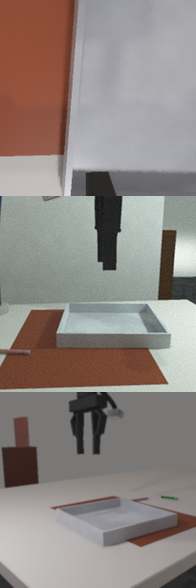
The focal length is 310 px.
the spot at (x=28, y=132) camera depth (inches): 11.4
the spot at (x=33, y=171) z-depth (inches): 12.1
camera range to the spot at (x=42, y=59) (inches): 10.5
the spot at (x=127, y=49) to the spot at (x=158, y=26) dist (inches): 1.3
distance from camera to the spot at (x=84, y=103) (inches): 11.2
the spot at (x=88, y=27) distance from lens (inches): 10.2
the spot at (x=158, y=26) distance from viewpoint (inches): 10.5
